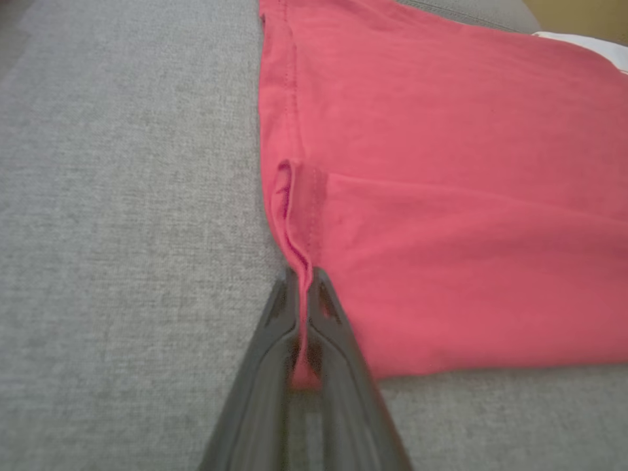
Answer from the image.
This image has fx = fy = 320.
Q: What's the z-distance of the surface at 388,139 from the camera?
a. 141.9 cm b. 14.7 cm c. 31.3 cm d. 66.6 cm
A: b. 14.7 cm
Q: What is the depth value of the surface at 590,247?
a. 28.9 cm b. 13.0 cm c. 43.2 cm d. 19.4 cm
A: b. 13.0 cm
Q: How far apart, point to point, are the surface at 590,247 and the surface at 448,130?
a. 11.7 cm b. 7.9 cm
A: b. 7.9 cm
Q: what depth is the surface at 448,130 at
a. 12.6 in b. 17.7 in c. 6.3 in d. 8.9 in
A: c. 6.3 in
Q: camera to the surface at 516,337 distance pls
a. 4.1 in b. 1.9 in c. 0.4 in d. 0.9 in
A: a. 4.1 in
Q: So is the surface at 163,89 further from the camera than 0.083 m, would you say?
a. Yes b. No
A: a. Yes
